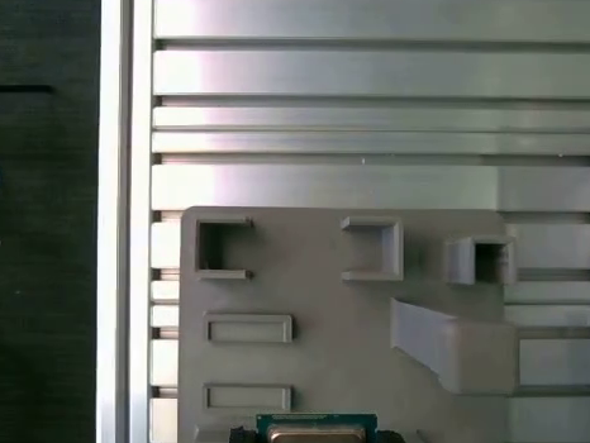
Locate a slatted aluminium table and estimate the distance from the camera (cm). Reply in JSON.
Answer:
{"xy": [390, 70], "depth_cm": 35.4}

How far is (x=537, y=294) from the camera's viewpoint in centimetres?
34.3

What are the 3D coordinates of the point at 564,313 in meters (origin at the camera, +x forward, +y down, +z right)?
(0.342, 0.063, 0.186)

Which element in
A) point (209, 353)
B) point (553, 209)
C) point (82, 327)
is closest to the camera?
point (209, 353)

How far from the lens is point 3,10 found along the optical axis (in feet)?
4.04

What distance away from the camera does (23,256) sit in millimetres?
1173

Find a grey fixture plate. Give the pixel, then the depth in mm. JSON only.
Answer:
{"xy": [314, 362], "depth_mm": 329}

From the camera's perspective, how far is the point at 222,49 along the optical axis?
35.5 centimetres

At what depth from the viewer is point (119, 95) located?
34.8cm

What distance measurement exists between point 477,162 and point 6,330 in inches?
46.27

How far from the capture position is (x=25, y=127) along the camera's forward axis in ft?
3.96

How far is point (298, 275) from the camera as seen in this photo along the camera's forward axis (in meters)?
0.33

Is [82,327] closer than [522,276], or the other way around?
[522,276]

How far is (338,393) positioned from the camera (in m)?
0.33

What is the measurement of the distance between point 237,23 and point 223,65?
0.102ft

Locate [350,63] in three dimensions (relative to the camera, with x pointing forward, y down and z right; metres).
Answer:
(0.354, -0.109, 0.038)

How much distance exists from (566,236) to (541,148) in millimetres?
63

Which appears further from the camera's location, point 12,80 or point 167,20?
point 12,80

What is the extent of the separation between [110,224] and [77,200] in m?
0.94
